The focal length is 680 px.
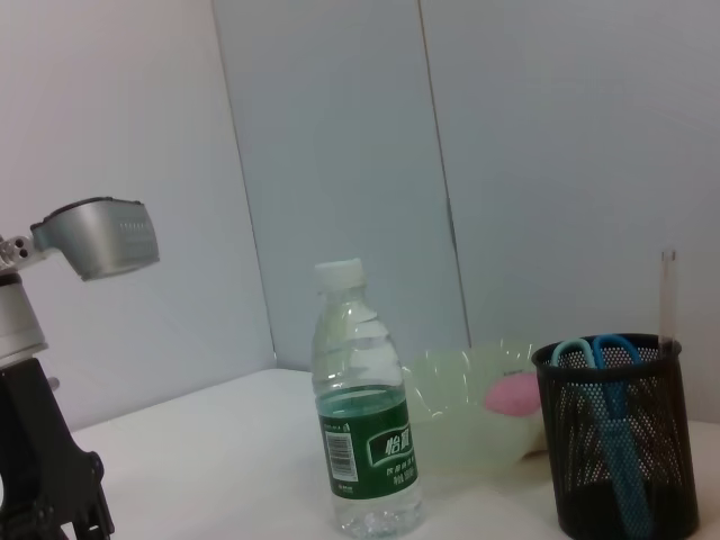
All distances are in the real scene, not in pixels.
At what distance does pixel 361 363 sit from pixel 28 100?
603 mm

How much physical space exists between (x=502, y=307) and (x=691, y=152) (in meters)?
0.231

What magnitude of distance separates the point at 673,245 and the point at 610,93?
129 mm

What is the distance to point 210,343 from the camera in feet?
3.139

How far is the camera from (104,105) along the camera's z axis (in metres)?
0.863

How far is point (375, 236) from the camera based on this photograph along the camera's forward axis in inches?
31.24

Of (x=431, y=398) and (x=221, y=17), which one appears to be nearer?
(x=431, y=398)

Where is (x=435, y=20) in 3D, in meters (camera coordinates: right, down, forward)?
(0.067, -0.244, 0.665)

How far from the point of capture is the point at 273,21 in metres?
0.866

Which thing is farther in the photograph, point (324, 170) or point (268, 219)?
point (268, 219)

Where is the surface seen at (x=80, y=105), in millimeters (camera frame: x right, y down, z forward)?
(-352, -205, 844)

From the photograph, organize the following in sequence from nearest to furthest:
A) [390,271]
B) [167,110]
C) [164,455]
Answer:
1. [164,455]
2. [390,271]
3. [167,110]

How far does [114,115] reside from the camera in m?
0.870

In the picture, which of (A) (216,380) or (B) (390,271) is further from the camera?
(A) (216,380)

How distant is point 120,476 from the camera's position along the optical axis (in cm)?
64.2

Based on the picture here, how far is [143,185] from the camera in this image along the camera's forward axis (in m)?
0.895

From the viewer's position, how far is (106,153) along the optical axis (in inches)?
34.00

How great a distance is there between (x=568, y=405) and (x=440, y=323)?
1.180 ft

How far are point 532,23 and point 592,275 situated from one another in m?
0.221

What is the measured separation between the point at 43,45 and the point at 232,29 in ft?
0.801

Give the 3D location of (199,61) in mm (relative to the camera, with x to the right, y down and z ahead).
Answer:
(-232, -291, 949)

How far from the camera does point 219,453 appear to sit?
0.662m

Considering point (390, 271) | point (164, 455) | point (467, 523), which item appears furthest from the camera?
point (390, 271)
